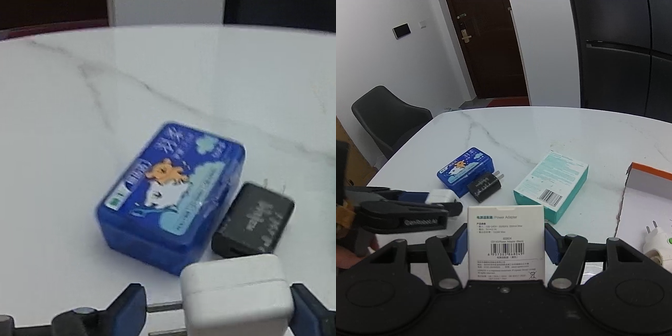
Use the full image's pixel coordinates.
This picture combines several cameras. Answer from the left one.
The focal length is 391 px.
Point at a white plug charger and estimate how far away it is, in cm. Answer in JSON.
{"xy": [234, 310], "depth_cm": 13.2}
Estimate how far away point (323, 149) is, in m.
0.299
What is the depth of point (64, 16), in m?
1.864
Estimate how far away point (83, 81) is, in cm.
33.9
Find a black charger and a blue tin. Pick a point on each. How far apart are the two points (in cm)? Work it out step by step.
Black charger: pixel (254, 220), depth ≈ 22.1 cm
Blue tin: pixel (172, 190), depth ≈ 21.6 cm
Gap across the image ≈ 4.9 cm
Depth gap = 22.1 - 21.6 = 0.5 cm
Total distance = √(gap across the image² + depth gap²) = √(4.9² + 0.5²) = 4.9 cm
